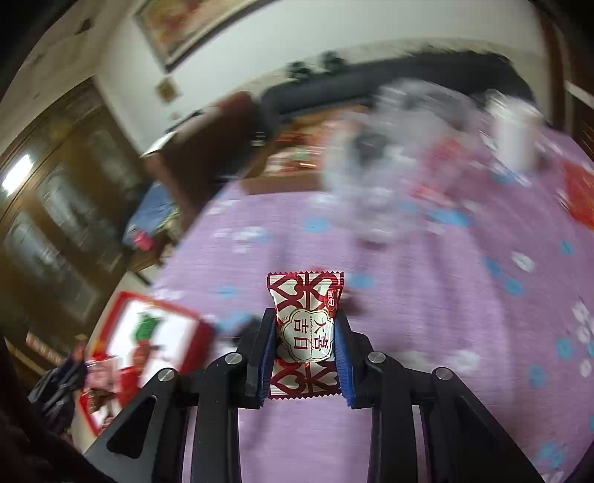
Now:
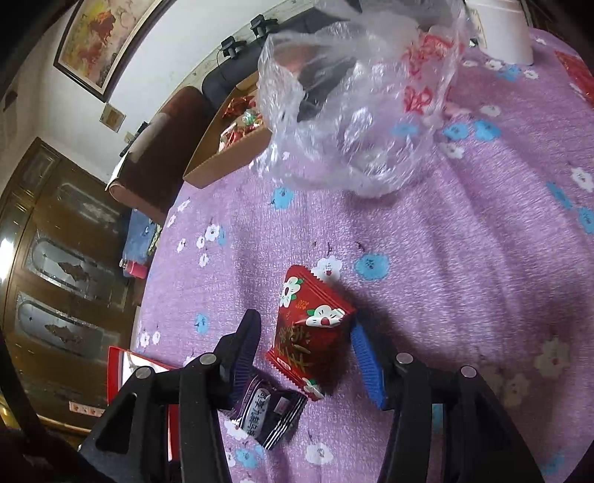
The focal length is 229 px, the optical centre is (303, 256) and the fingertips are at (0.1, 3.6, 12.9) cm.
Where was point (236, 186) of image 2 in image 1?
[282, 206]
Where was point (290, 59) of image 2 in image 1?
[352, 129]
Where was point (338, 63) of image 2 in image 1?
[382, 137]
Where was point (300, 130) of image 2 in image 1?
[343, 187]
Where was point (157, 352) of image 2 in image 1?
[178, 304]
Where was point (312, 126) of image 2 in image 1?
[351, 186]
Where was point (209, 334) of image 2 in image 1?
[233, 300]
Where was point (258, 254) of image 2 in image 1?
[288, 256]
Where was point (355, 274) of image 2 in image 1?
[350, 282]
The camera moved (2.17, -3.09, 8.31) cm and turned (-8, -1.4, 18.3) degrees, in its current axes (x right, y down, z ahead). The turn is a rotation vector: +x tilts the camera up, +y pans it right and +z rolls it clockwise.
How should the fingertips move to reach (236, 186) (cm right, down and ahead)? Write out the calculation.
In image 1: (282, 206)
Lens distortion: too large to triangulate
Depth by eye ≈ 25.4 cm
Right of the camera ≈ -7.9 cm
Down from the camera ≈ -8.2 cm
Offset = (right, down, depth) − fingertips = (-7.9, -8.2, 25.4) − (0.1, 3.6, 12.9) = (-8.0, -11.8, 12.5) cm
Would the fingertips close on that exact spot? no
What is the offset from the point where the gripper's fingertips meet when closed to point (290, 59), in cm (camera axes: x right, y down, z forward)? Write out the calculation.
In image 1: (352, 129)
Lens distortion: too large to triangulate
Depth by eye ≈ 16.4 cm
Right of the camera ≈ -1.2 cm
Down from the camera ≈ -19.4 cm
Offset = (right, down, depth) − fingertips = (-1.2, -19.4, 16.4) − (0.1, 3.6, 12.9) = (-1.3, -23.0, 3.5) cm
Would the fingertips close on that exact spot? no
